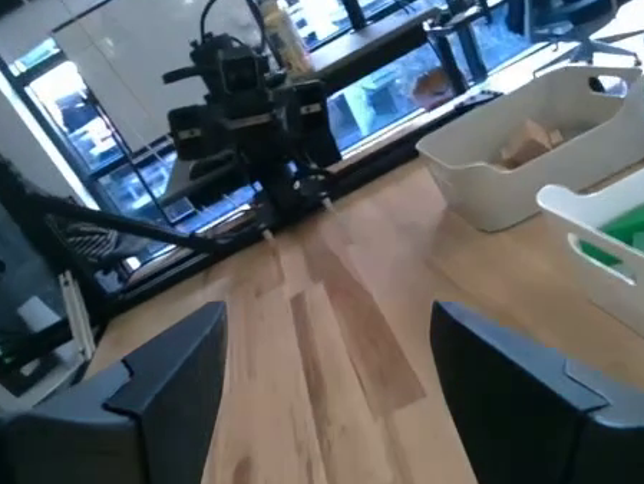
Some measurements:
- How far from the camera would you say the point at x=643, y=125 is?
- 45.2 cm
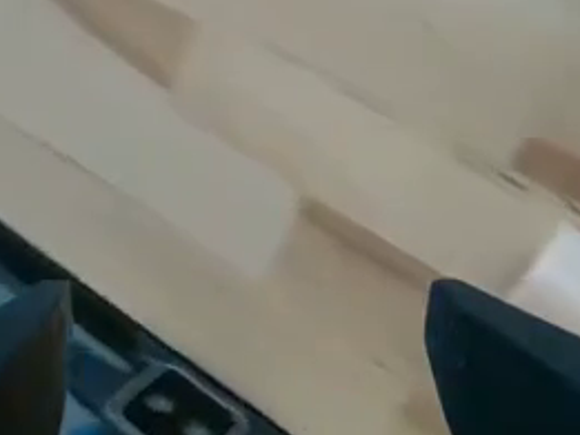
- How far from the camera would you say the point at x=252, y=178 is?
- 28.1 cm
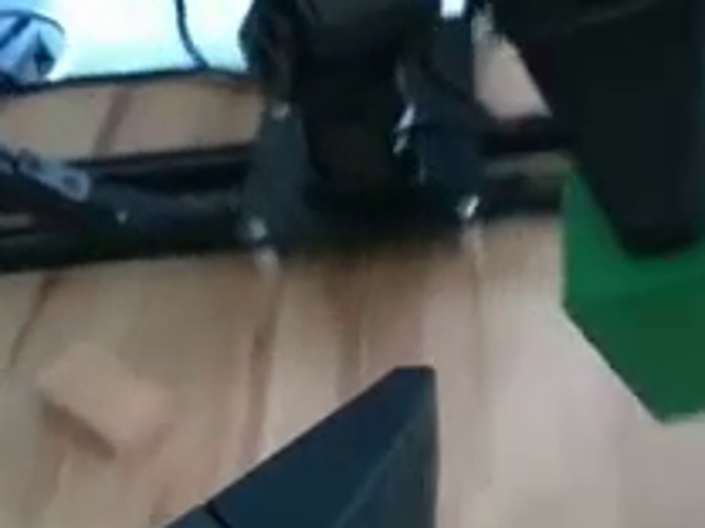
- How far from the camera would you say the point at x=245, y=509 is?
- 7.7 cm
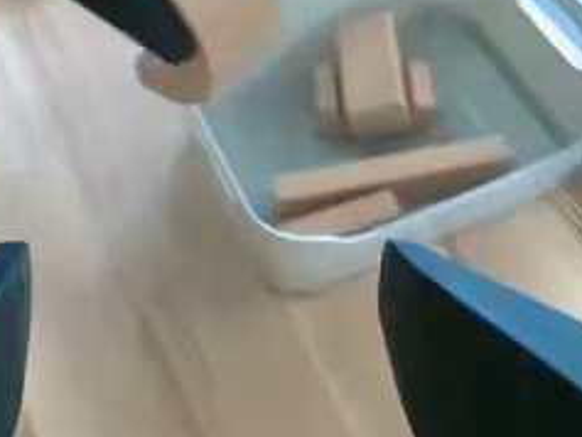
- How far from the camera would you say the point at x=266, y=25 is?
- 21.6 cm
